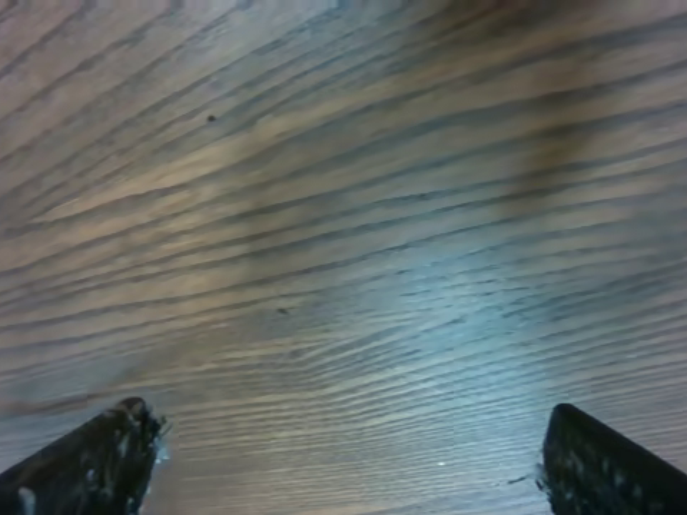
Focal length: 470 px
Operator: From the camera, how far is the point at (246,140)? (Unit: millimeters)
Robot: The depth is 122 mm.
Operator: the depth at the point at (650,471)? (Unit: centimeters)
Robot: 6.4 cm from the camera.
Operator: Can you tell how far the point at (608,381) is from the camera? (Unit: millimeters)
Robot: It's about 143 mm away.
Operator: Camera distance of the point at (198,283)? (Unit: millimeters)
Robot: Close to 151 mm.
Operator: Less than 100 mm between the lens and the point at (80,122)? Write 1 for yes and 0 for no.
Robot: 0
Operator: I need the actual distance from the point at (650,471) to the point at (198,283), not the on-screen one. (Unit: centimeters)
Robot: My estimate is 12.7 cm.
